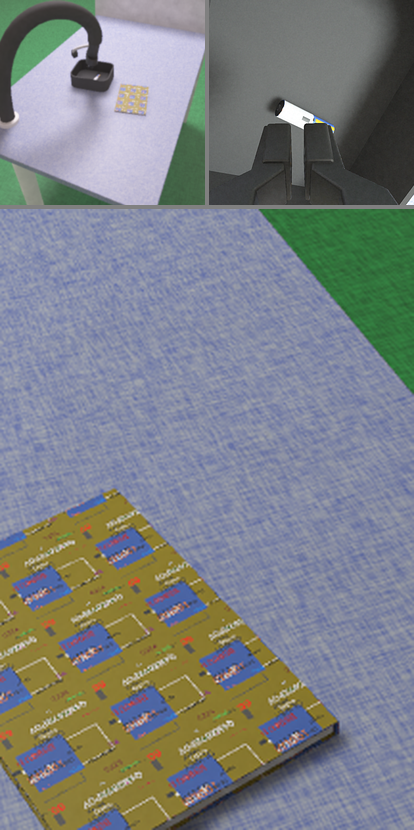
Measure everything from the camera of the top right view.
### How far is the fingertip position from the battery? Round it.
0.08 meters

